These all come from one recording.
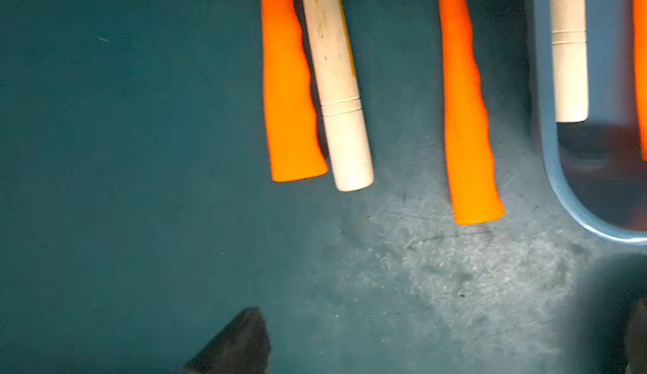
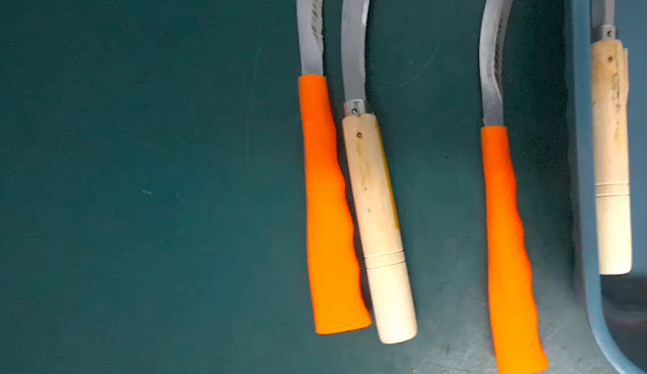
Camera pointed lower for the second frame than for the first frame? no
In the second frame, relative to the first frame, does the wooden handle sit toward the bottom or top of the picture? bottom
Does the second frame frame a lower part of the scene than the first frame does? no
